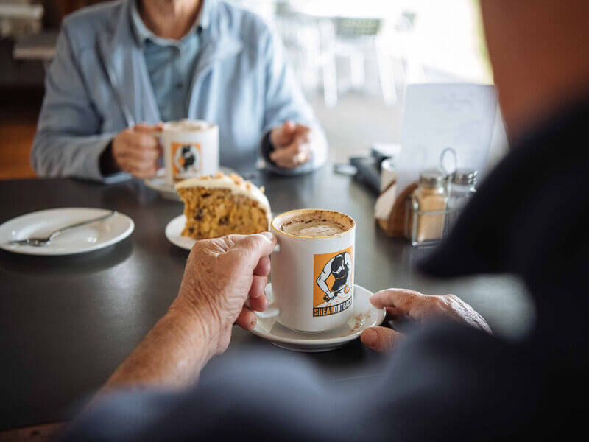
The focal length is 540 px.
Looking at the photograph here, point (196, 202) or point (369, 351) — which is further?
point (196, 202)

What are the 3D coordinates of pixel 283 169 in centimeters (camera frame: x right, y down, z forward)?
(-3, -14, 150)

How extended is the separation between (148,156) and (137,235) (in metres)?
0.30

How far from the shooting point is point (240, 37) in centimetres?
182

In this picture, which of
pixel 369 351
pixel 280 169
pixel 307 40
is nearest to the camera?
pixel 369 351

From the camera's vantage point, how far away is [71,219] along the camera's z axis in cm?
116

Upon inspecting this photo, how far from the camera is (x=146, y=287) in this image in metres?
0.89

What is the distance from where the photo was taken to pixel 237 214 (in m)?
1.07

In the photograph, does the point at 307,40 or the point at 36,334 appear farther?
the point at 307,40

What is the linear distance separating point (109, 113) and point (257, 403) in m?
1.40

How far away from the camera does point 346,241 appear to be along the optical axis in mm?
724

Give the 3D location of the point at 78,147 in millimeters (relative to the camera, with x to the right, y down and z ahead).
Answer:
(-592, -201, 1469)

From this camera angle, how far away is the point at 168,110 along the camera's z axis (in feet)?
6.00

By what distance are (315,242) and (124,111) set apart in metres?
1.25

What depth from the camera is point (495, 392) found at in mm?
534

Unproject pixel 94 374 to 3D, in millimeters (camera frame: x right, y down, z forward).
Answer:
(-249, 191, 667)

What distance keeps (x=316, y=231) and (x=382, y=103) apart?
544 cm

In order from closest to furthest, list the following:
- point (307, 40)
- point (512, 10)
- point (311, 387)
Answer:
1. point (512, 10)
2. point (311, 387)
3. point (307, 40)

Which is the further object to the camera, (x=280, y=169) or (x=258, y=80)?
(x=258, y=80)

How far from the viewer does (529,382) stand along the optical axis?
52cm

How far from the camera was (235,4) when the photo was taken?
6.35 feet

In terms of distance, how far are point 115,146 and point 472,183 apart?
89 centimetres

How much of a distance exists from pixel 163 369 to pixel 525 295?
23.5 inches
